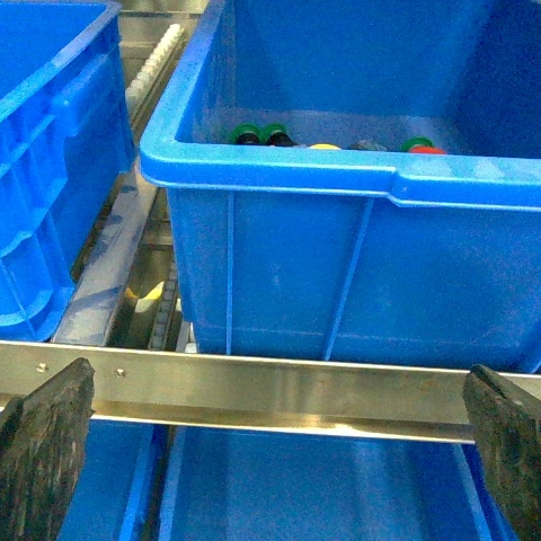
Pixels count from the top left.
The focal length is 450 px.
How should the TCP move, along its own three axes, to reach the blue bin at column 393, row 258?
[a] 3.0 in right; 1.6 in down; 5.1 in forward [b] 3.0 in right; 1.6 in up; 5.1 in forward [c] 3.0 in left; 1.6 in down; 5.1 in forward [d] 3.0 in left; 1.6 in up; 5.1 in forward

a

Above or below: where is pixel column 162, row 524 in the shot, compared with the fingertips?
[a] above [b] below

b

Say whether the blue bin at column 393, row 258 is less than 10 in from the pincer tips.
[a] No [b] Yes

b

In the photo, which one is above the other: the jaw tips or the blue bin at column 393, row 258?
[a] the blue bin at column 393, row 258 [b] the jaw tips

a

